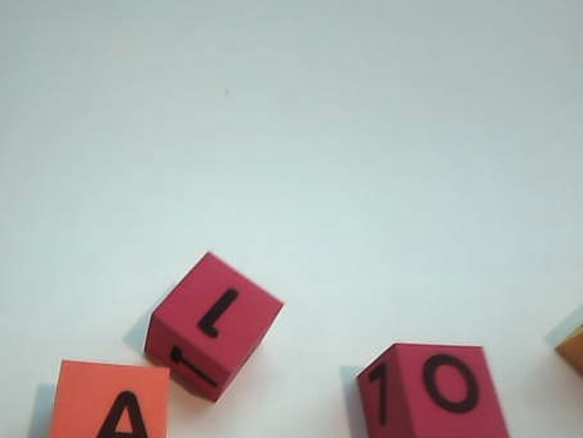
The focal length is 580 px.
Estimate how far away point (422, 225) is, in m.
0.42
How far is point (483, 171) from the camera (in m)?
0.47
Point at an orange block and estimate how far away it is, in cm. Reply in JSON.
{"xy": [107, 434], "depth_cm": 26.0}
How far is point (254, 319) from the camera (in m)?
0.30
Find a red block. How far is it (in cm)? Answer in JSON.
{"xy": [428, 396], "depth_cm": 29.5}
